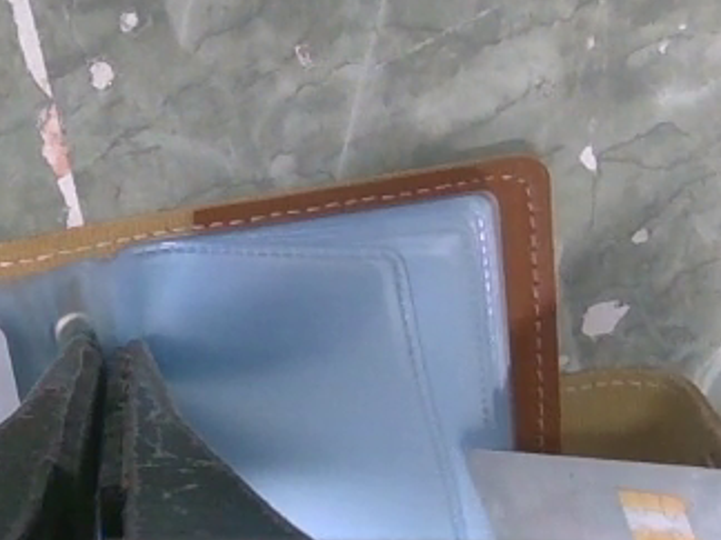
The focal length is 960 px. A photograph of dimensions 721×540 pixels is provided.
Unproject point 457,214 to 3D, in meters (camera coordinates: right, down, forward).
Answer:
(0.014, -0.009, 0.159)

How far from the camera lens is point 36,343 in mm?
142

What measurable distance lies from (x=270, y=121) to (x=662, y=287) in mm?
77

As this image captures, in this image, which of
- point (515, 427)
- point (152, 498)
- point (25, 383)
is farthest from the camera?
point (515, 427)

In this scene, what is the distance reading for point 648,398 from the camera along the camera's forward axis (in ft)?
0.61

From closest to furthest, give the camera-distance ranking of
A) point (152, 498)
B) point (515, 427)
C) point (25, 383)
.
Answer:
point (152, 498) → point (25, 383) → point (515, 427)

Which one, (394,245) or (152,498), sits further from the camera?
(394,245)

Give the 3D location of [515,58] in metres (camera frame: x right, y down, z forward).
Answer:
(0.023, -0.033, 0.160)

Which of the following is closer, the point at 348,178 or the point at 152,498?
the point at 152,498

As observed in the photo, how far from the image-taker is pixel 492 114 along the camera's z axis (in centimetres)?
16.1

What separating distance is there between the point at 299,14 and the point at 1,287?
0.06 metres

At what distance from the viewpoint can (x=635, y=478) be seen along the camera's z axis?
0.478 feet

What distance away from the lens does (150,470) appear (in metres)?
0.09

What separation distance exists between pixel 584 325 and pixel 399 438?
1.60 inches

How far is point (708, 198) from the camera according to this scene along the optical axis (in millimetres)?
179

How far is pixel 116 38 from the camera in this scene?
137 mm

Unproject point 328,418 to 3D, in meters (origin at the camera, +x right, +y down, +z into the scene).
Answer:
(-0.006, 0.024, 0.156)

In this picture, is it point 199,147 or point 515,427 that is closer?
point 199,147

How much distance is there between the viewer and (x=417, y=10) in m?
0.15

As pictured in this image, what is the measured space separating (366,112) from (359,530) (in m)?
0.07

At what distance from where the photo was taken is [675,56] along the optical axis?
0.555ft

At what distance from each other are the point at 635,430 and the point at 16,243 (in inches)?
4.42
